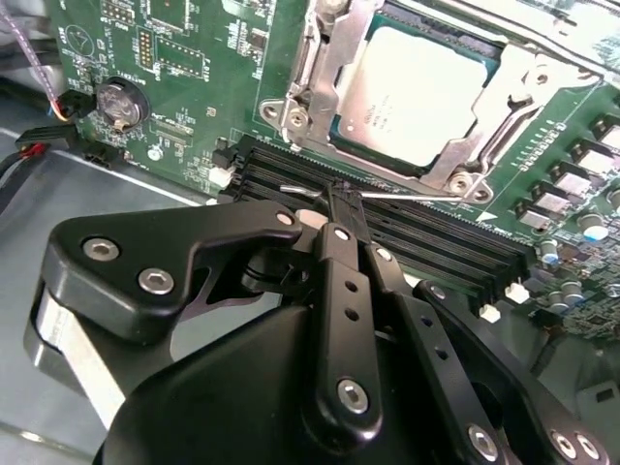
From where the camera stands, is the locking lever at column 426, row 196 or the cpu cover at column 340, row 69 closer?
cpu cover
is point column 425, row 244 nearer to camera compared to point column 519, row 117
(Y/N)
N
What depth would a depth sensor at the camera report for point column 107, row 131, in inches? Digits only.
7.5
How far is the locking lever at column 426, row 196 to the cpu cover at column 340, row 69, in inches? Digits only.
2.6
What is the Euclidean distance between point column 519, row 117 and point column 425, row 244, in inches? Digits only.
2.9
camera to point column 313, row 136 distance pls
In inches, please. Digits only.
6.0
